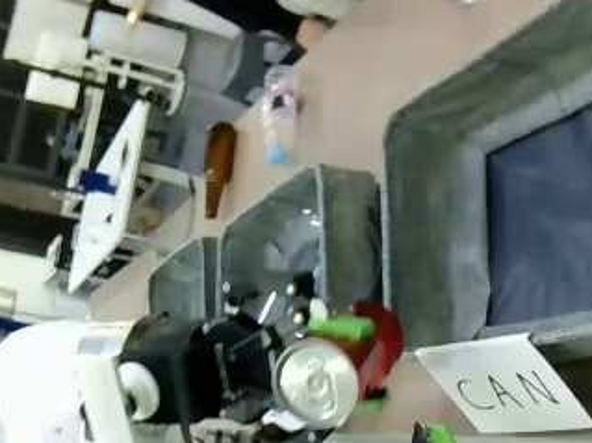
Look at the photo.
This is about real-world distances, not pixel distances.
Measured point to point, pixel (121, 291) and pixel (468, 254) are 229 centimetres apart.
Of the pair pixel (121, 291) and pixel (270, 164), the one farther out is pixel (121, 291).
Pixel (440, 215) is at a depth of 57 centimetres.
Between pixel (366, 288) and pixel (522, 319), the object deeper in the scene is pixel (366, 288).
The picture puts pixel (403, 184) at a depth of 56 centimetres.
